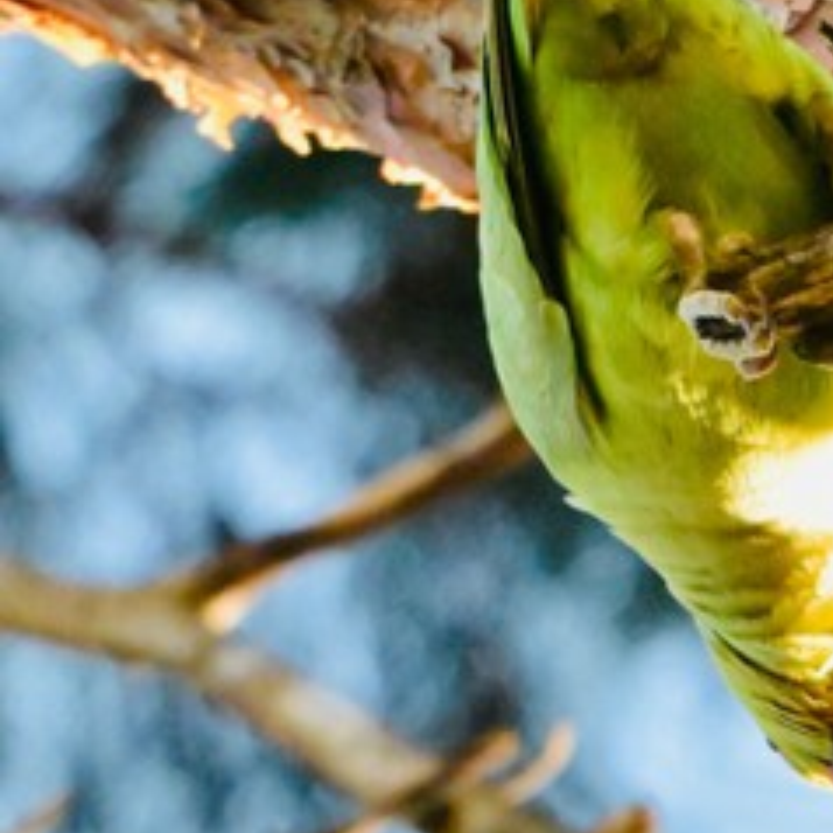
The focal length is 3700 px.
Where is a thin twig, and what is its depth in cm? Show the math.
Pixel: (351, 516)
Edges: (183, 600), (516, 432)
Size in the image = √((516 - 183)² + (600 - 432)²) = 373 px
Physical size ≈ 11.0 cm
Distance from the camera = focal length × physical size / size in the image = 3700 × 11.0 / 373 = 109.1 cm
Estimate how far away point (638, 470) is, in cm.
73.2
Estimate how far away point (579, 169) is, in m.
0.719
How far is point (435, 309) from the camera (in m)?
1.198
